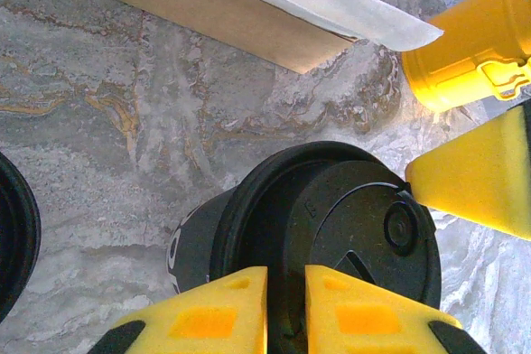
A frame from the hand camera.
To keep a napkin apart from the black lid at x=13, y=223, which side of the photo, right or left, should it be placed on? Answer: right
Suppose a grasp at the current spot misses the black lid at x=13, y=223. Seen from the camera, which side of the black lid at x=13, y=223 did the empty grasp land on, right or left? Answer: right
